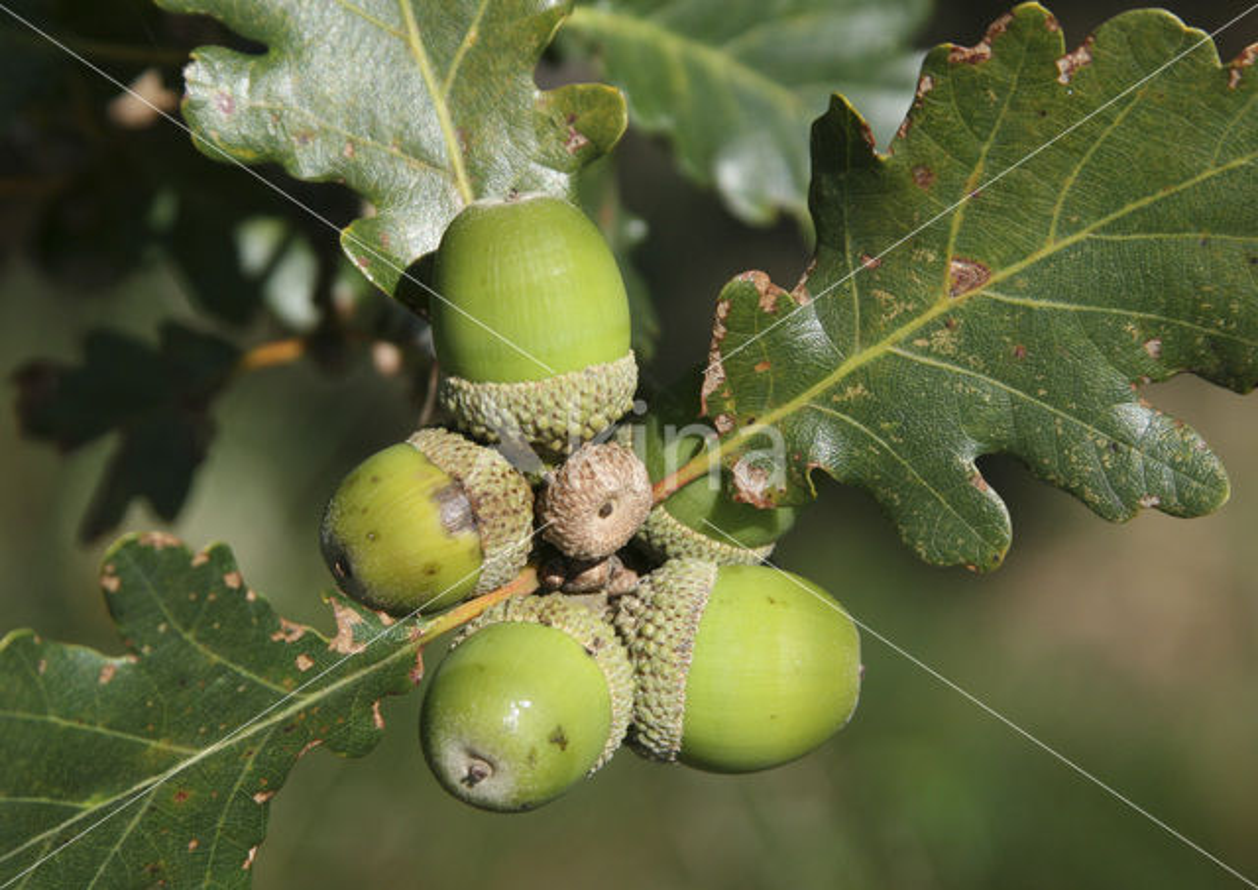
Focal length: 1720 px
Prompt: Depth to the cluster of acorns seen at (598, 527), please.
Response: 17.3 centimeters

Prompt: How far into the scene is the large green acorn seen at (531, 325), counting from the camera?
Response: 17.0 centimeters

Prompt: will need to grip the large green acorn seen at (531, 325), how wide is it
Response: 1.9 centimeters

